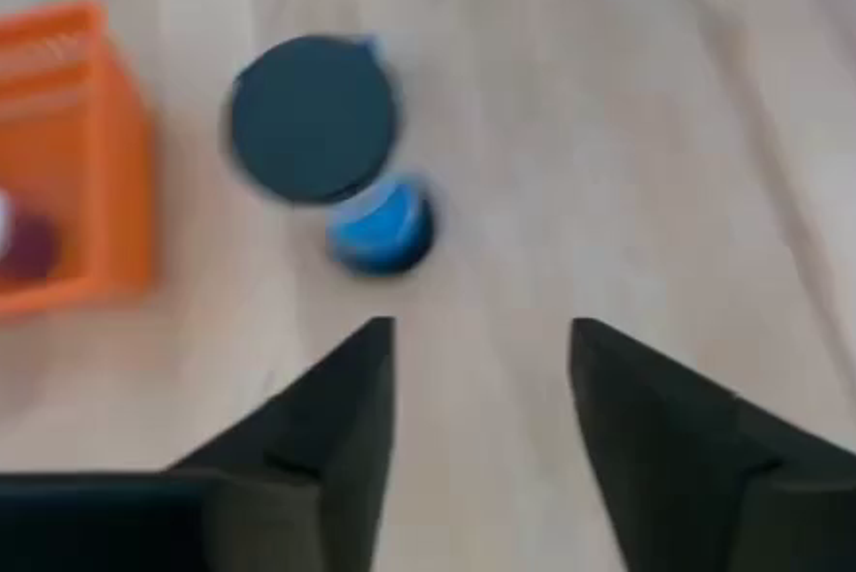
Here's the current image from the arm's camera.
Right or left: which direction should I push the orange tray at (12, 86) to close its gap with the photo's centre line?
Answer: right
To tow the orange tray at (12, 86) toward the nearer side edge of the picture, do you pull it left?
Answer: yes
